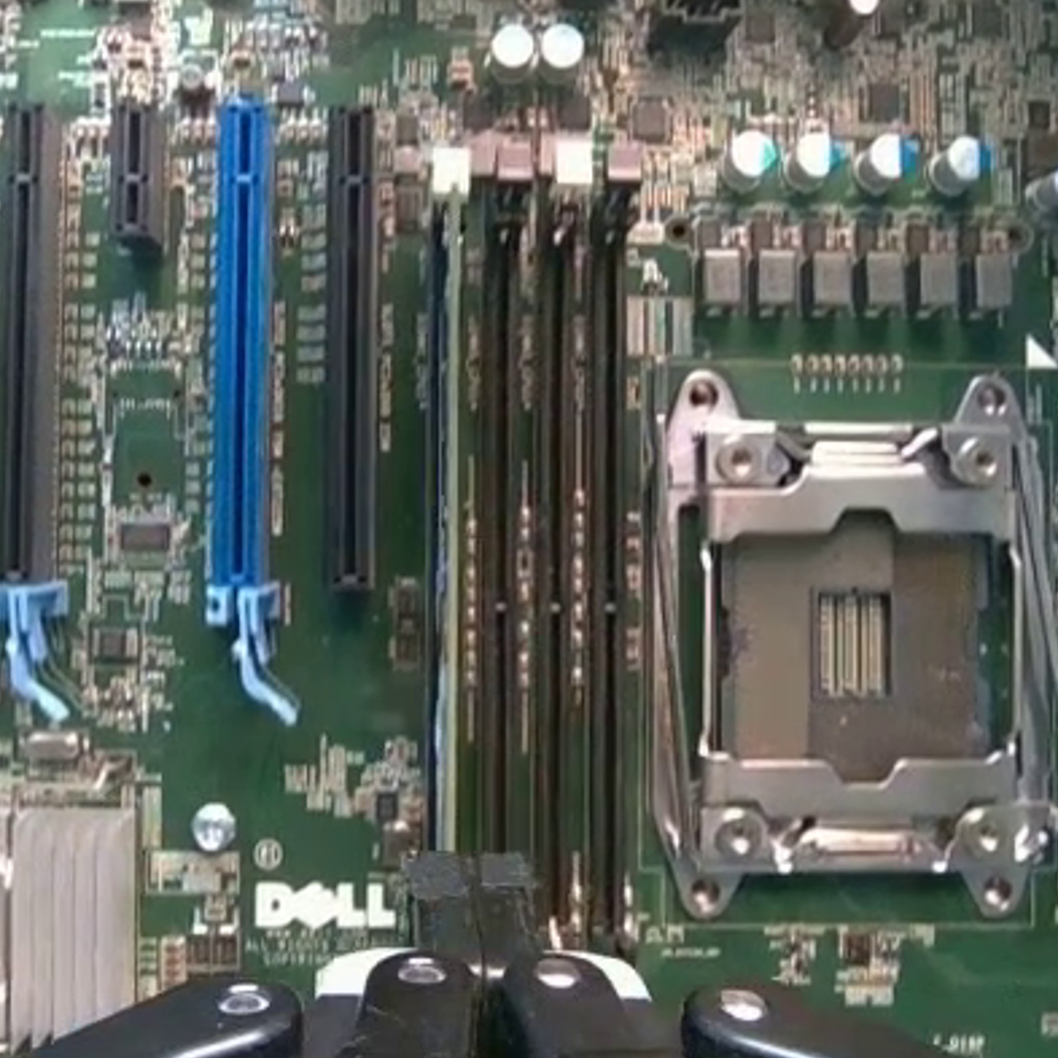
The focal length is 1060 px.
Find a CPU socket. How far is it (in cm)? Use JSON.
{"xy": [852, 639], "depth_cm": 20.1}
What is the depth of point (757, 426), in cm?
20.1
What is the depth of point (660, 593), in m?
0.201
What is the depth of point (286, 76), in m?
0.208
